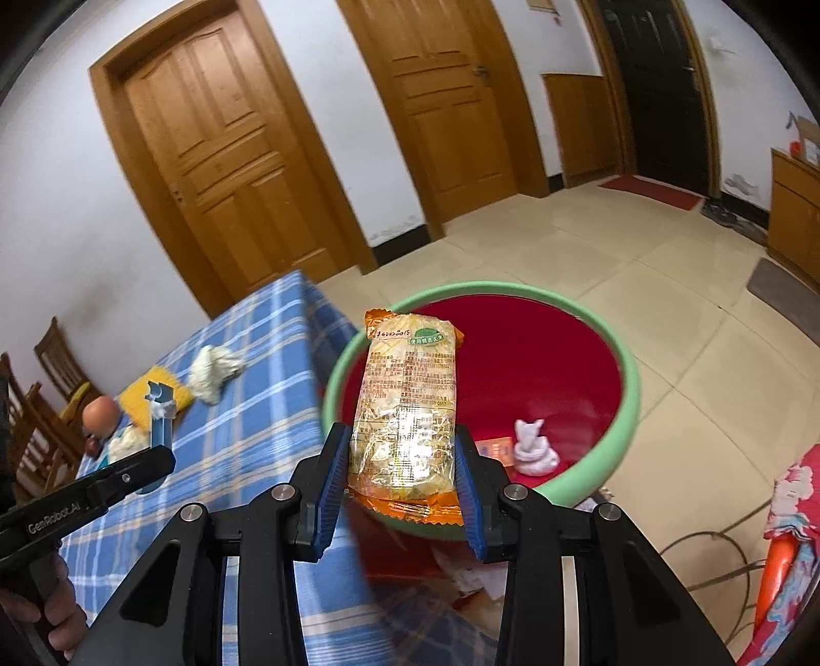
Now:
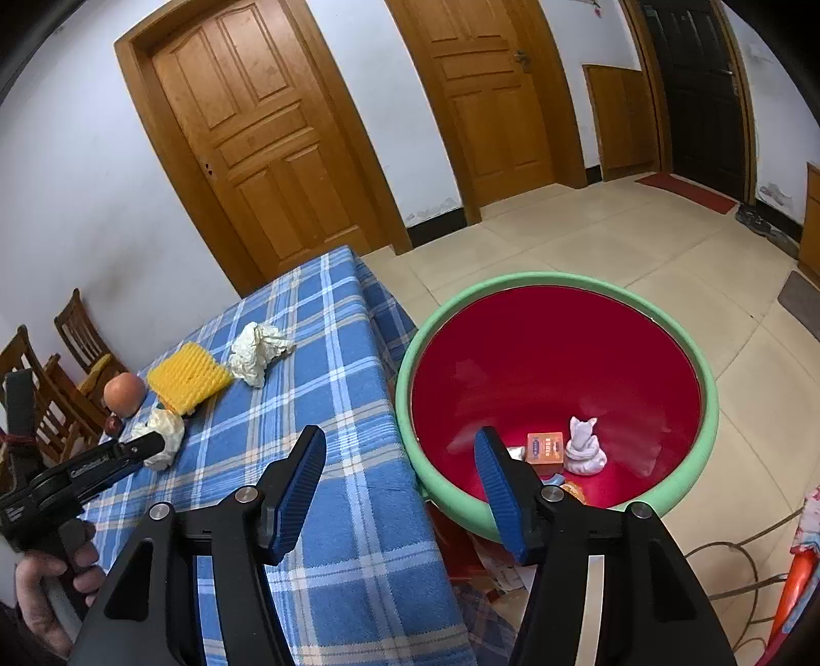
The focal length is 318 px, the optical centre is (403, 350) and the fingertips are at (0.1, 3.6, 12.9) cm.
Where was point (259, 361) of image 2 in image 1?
[213, 380]
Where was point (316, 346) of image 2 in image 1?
[263, 364]
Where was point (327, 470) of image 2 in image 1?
[265, 470]
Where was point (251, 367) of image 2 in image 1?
[206, 386]
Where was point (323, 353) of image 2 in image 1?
[267, 370]
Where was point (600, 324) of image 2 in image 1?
[533, 328]
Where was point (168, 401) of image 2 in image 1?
[139, 419]
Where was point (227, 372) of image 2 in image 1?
[189, 391]
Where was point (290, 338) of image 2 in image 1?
[241, 359]
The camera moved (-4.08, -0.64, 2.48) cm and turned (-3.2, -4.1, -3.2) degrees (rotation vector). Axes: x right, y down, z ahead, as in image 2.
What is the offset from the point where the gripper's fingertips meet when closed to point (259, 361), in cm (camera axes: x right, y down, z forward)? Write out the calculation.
Match in image 1: (213, 380)
Lens distortion: too large to triangulate
Depth ≈ 26.8 cm
Right of the camera ≈ -13.1 cm
Down from the camera ≈ 1.0 cm
From the fingertips = (right, down, depth) - fingertips = (-13.1, 1.0, 26.8) - (0.1, 3.6, 12.9) = (-13.2, -2.6, 13.9) cm
Between the fingers? no
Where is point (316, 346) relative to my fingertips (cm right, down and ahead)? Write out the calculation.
Match in image 1: (263, 364)
Lens distortion: too large to triangulate
Depth ≈ 28.6 cm
Right of the camera ≈ -8.0 cm
Down from the camera ≈ -0.3 cm
From the fingertips = (right, down, depth) - fingertips = (-8.0, -0.3, 28.6) - (0.1, 3.6, 12.9) = (-8.1, -3.9, 15.7) cm
Between the fingers? no
